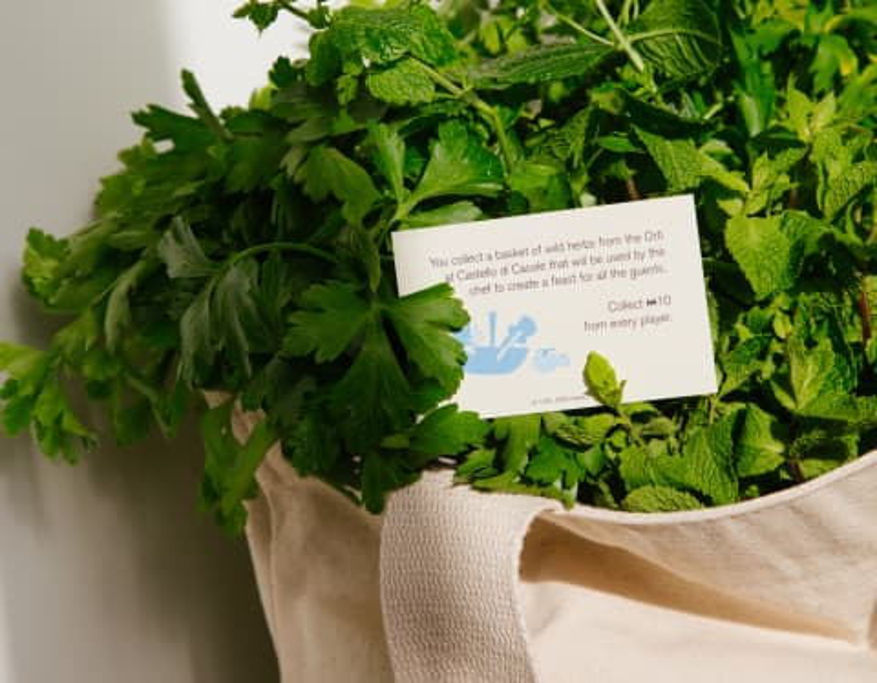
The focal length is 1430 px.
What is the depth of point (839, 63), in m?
0.478
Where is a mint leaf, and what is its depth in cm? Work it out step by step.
Position in the image: (539, 64)
Opposite edges: (470, 77), (611, 52)
Span in the image = sqrt((611 - 470)**2 + (77 - 52)**2) = 143 px
Real span ~ 4.4 cm
Depth = focal length * real span / span in the image = 1430 * 4.4 / 143 = 44.0 cm
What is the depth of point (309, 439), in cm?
42.8
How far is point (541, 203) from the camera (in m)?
0.439
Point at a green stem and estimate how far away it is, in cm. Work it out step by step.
Position in the image: (477, 108)
Opposite edges: (422, 63), (514, 159)
Span in the image = sqrt((514 - 422)**2 + (159 - 63)**2) = 133 px
Real span ~ 4.1 cm
Depth = focal length * real span / span in the image = 1430 * 4.1 / 133 = 44.1 cm
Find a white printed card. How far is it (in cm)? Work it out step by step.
Position in the image: (572, 302)
Opposite edges: (401, 291), (707, 313)
Span in the image = sqrt((707 - 401)**2 + (313 - 291)**2) = 307 px
Real span ~ 9.5 cm
Depth = focal length * real span / span in the image = 1430 * 9.5 / 307 = 44.3 cm
